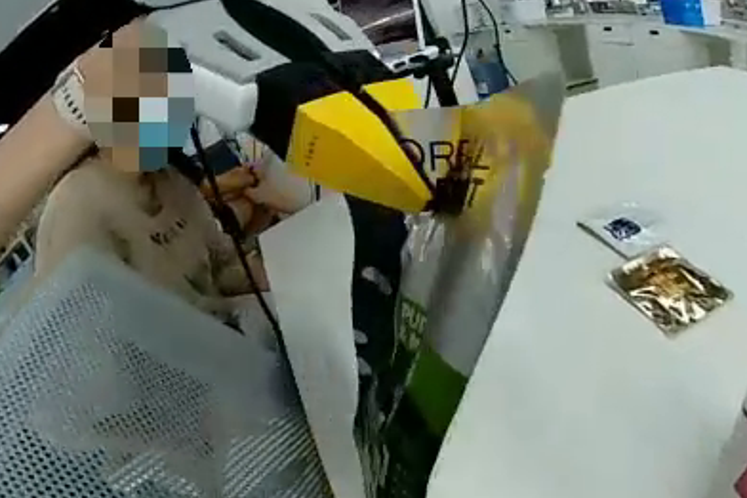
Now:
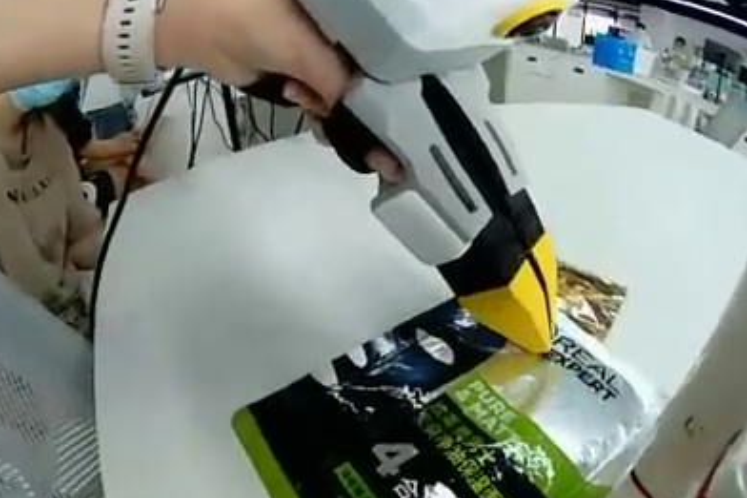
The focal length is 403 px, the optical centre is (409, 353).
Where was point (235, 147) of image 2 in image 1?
hidden
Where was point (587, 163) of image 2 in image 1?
[686, 140]
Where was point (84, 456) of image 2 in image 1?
[298, 449]
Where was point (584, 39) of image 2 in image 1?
out of view
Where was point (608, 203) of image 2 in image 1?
[711, 179]
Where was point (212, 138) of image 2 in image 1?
hidden
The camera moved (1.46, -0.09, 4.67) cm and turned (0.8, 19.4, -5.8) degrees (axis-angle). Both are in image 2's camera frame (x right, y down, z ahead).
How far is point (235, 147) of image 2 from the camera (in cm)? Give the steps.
In image 1: hidden, so can't triangulate
Depth by eye ≈ 136.3 cm
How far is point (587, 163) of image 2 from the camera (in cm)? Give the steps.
In image 1: (686, 140)
Lens distortion: too large to triangulate
Depth by eye ≈ 37.2 cm
